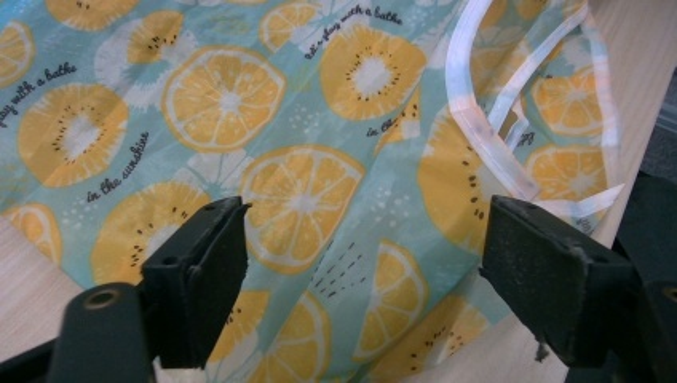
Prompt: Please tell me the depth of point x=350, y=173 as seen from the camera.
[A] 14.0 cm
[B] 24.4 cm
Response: [A]

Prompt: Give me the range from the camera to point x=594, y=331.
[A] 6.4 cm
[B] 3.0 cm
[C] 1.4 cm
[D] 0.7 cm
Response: [A]

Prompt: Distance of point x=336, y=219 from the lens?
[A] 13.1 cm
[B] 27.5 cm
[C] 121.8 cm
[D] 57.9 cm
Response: [A]

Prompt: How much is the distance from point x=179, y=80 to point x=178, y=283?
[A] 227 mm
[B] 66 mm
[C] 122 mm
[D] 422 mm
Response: [C]

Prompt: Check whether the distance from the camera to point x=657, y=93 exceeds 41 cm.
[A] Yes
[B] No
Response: [B]

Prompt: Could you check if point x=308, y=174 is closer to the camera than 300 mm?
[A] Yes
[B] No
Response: [A]

